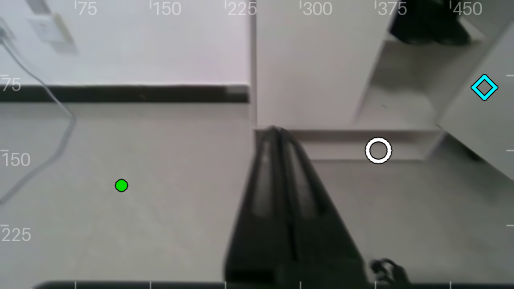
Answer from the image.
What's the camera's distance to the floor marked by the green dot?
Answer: 0.727 meters.
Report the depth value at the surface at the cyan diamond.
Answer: 0.572 meters.
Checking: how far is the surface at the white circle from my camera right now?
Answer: 0.793 meters.
